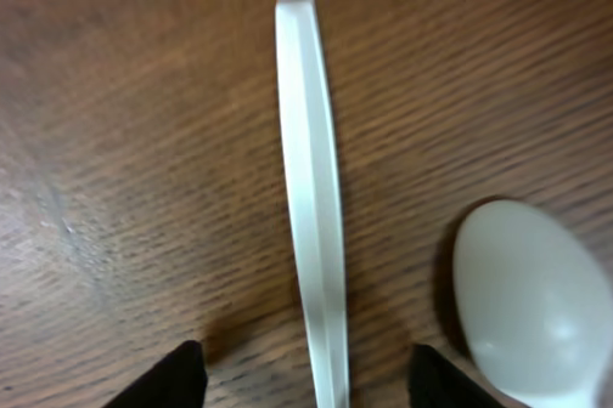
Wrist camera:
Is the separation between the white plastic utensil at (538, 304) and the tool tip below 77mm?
Yes.

